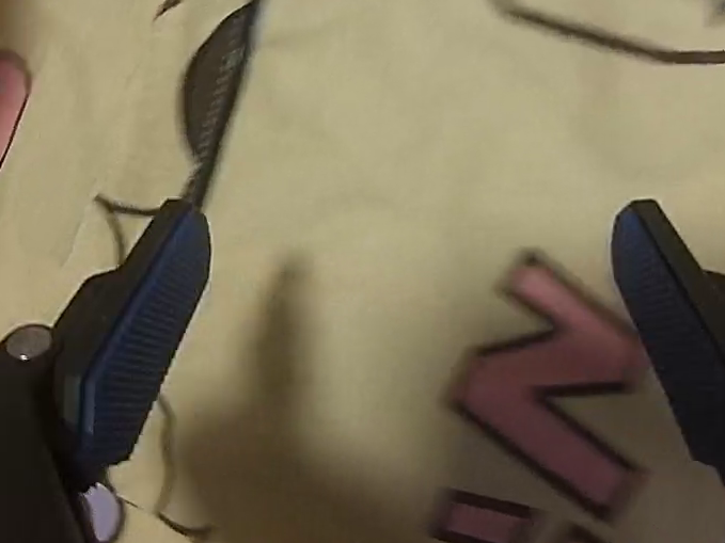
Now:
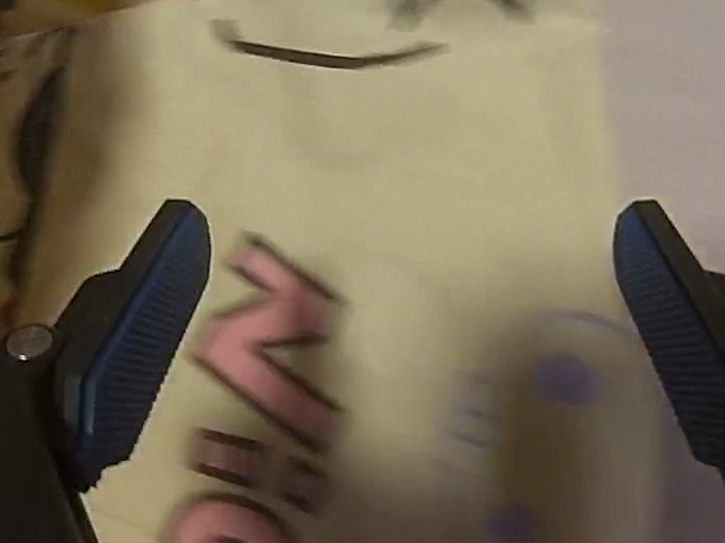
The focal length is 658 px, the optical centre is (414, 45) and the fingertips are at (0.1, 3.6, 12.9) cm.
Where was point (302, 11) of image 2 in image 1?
out of view
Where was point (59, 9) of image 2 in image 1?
out of view
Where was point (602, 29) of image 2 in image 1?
out of view
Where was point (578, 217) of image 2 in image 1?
out of view
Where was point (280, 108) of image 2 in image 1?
[570, 96]
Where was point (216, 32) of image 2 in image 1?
out of view
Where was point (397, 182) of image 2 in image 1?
[720, 208]
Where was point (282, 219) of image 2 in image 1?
[571, 234]
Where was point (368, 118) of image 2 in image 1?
[679, 124]
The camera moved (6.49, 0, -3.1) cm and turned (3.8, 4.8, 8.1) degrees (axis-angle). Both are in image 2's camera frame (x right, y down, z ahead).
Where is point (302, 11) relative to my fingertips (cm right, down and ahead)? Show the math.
Match in image 1: out of view, so can't triangulate
Depth by eye ≈ 20.2 cm
Right of the camera = (x - centre x) * depth / focal length = (302 - 414) * 20.2 / 658 = -3.4 cm
Down from the camera = (y - centre y) * depth / focal length = (11 - 45) * 20.2 / 658 = -1.0 cm
From the fingertips = (right, down, depth) - fingertips = (-3.4, -1.0, 20.2) - (0.1, 3.6, 12.9) = (-3.5, -4.6, 7.3) cm
Between the fingers? no
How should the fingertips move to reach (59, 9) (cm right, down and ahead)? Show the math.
Match in image 1: out of view, so can't triangulate
Depth by eye ≈ 22.9 cm
Right of the camera ≈ -13.8 cm
Down from the camera ≈ -1.4 cm
From the fingertips = (right, down, depth) - fingertips = (-13.8, -1.4, 22.9) - (0.1, 3.6, 12.9) = (-13.9, -5.0, 10.0) cm
Between the fingers? no
